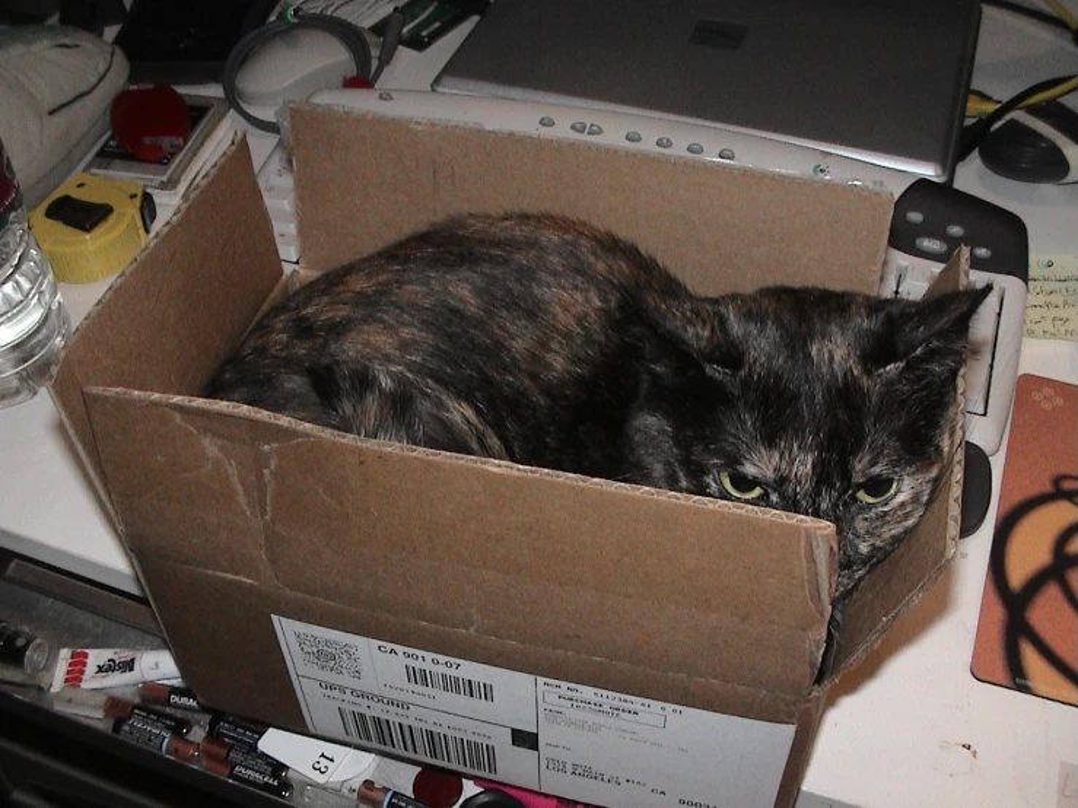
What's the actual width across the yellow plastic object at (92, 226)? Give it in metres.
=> 0.073 m
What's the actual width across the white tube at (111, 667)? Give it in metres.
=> 0.021 m
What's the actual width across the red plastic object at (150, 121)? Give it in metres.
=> 0.049 m
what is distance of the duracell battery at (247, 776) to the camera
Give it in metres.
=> 0.854 m
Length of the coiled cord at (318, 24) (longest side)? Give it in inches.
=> 5.0 in
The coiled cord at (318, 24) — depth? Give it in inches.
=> 43.0 in
